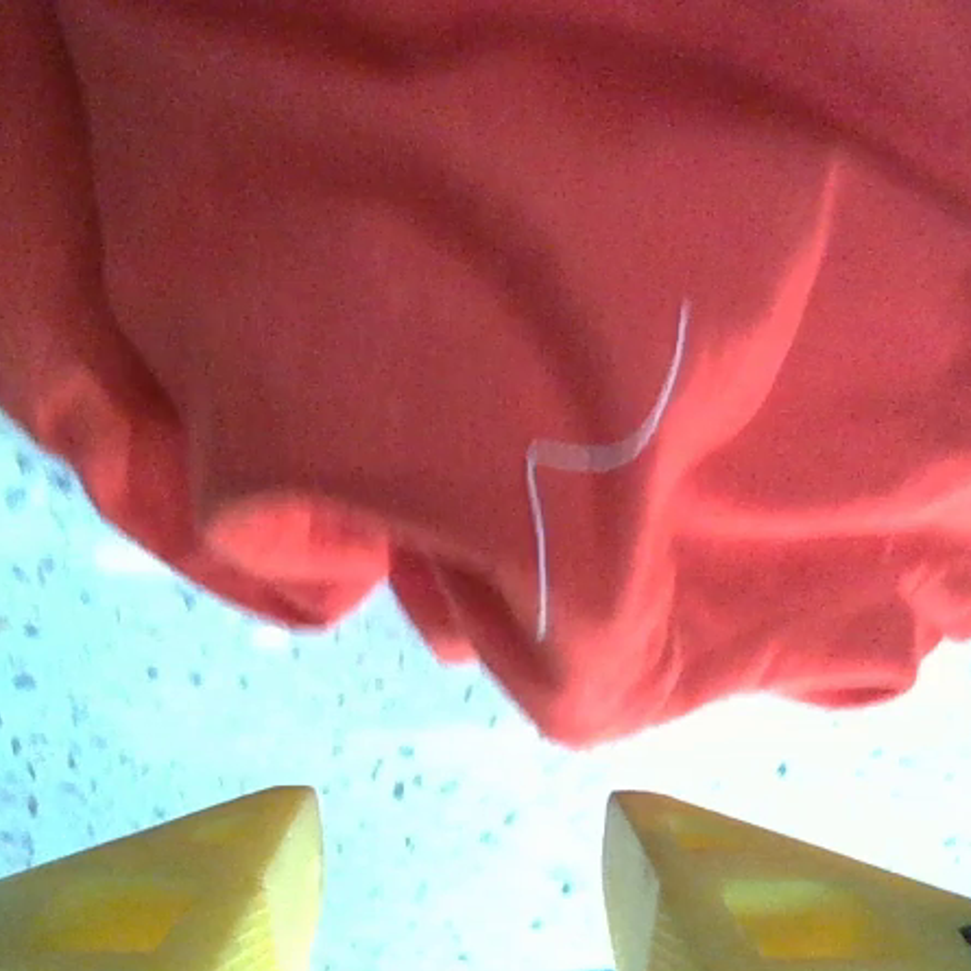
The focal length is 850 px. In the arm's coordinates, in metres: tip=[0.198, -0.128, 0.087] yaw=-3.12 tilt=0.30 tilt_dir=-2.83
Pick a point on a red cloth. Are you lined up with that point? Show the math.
Red cloth: at (306, 267)
Going straight down, the gripper lands at: (361, 590)
Error right in the image ≈ -0.009 m
Error up in the image ≈ 0.057 m
Image right, in the arm's axes = (cos(yaw), sin(yaw)) = (cos(-3.12), sin(-3.12)) = (-1.000, -0.022)
Image up, in the arm's axes = (-sin(yaw), cos(yaw)) = (0.022, -1.000)
Move = error right * image right + error up * image up = -0.009 * (-1.000, -0.022) + 0.057 * (0.022, -1.000) = (0.010, -0.057) m
Goal = tip + move = (0.198, -0.128) + (0.010, -0.057) = (0.208, -0.185) m
Distance to move = sqrt(0.010^2 + (-0.057)^2) = 0.058 m
Lined up (within 0.02 m)? 0.058 >= 0.02, so no
